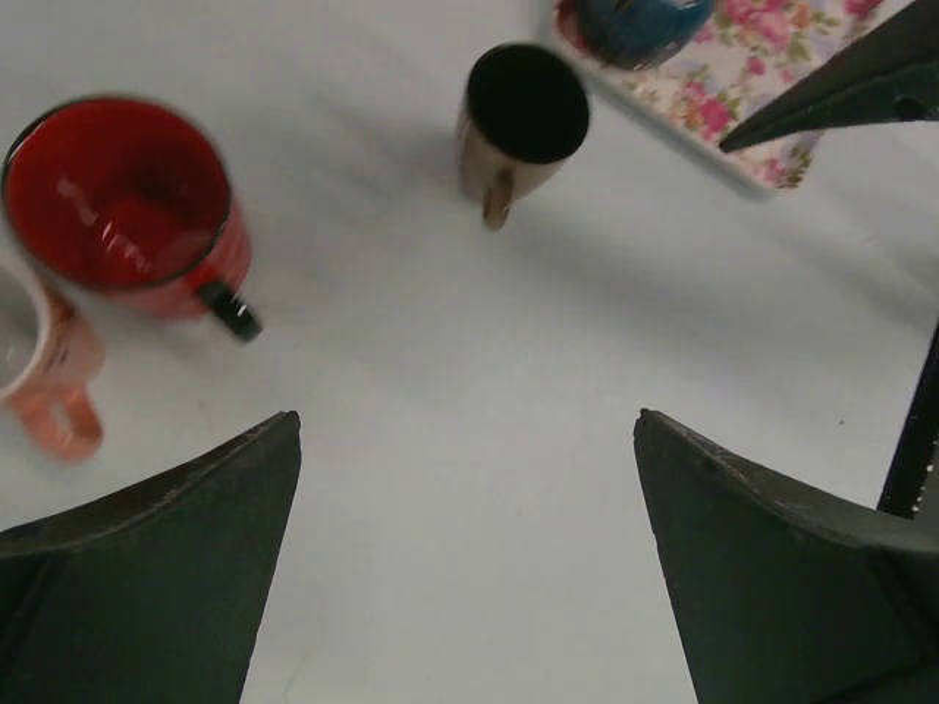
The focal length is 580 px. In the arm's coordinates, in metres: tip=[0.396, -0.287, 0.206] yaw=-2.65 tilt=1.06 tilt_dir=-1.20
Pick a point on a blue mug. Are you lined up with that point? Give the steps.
Blue mug: pixel (631, 35)
Spot straight below the gripper: (406, 442)
Gap right in the image ~ 0.139 m
Gap up in the image ~ 0.257 m
Image right, in the arm's axes = (cos(yaw), sin(yaw)) = (cos(-2.65), sin(-2.65)) = (-0.882, -0.472)
Image up, in the arm's axes = (-sin(yaw), cos(yaw)) = (0.472, -0.882)
Move = gap right * image right + gap up * image up = 0.139 * (-0.882, -0.472) + 0.257 * (0.472, -0.882) = (-0.001, -0.292) m
Goal = tip + move = (0.396, -0.287) + (-0.001, -0.292) = (0.395, -0.579) m
Distance to move = sqrt((-0.001)**2 + (-0.292)**2) = 0.292 m
Lined up (within 0.02 m)? 0.292 >= 0.02, so no
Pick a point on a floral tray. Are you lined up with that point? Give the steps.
Floral tray: pixel (757, 44)
Spot straight below the gripper: (406, 442)
Gap right in the image ~ 0.261 m
Gap up in the image ~ 0.294 m
Image right, in the arm's axes = (cos(yaw), sin(yaw)) = (cos(-2.65), sin(-2.65)) = (-0.882, -0.472)
Image up, in the arm's axes = (-sin(yaw), cos(yaw)) = (0.472, -0.882)
Move = gap right * image right + gap up * image up = 0.261 * (-0.882, -0.472) + 0.294 * (0.472, -0.882) = (-0.091, -0.382) m
Goal = tip + move = (0.396, -0.287) + (-0.091, -0.382) = (0.305, -0.669) m
Distance to move = sqrt((-0.091)**2 + (-0.382)**2) = 0.393 m
Lined up (within 0.02 m)? 0.393 >= 0.02, so no
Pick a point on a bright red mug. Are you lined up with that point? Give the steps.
Bright red mug: pixel (119, 198)
Spot straight below the gripper: (406, 442)
Gap right in the image ~ -0.158 m
Gap up in the image ~ 0.130 m
Image right, in the arm's axes = (cos(yaw), sin(yaw)) = (cos(-2.65), sin(-2.65)) = (-0.882, -0.472)
Image up, in the arm's axes = (-sin(yaw), cos(yaw)) = (0.472, -0.882)
Move = gap right * image right + gap up * image up = -0.158 * (-0.882, -0.472) + 0.130 * (0.472, -0.882) = (0.201, -0.040) m
Goal = tip + move = (0.396, -0.287) + (0.201, -0.040) = (0.597, -0.327) m
Distance to move = sqrt(0.201**2 + (-0.040)**2) = 0.205 m
Lined up (within 0.02 m)? 0.205 >= 0.02, so no
